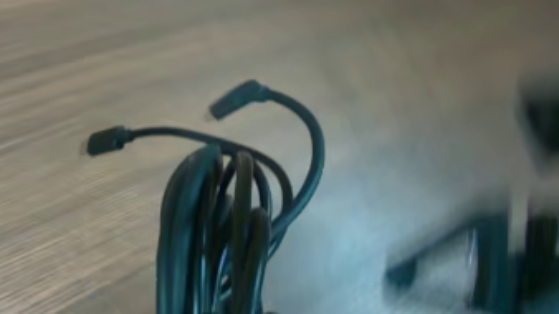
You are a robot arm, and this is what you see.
<question>Quick one: depth of the surface at 334,303?</question>
<answer>The depth is 398mm.</answer>
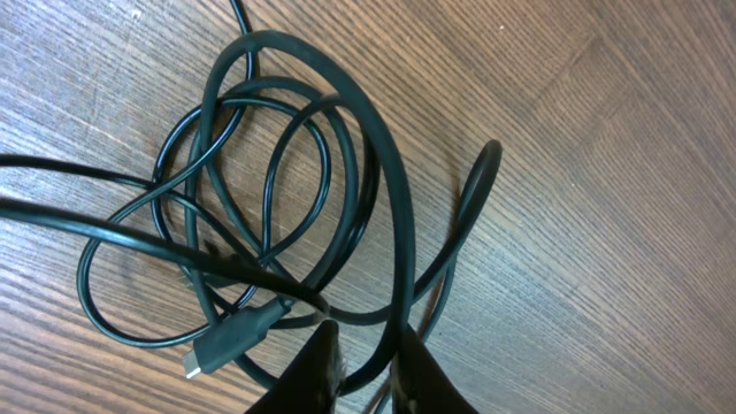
<question>Quick one: depth of the surface at 424,357?</question>
<answer>The depth is 72mm.</answer>
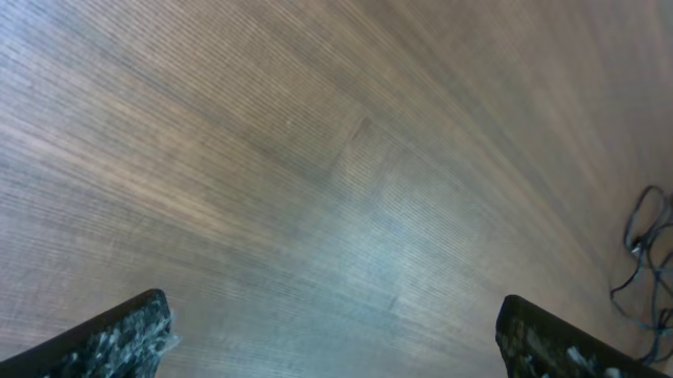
<question>Quick one: depth of the surface at 256,235?</question>
<answer>The depth is 185mm.</answer>
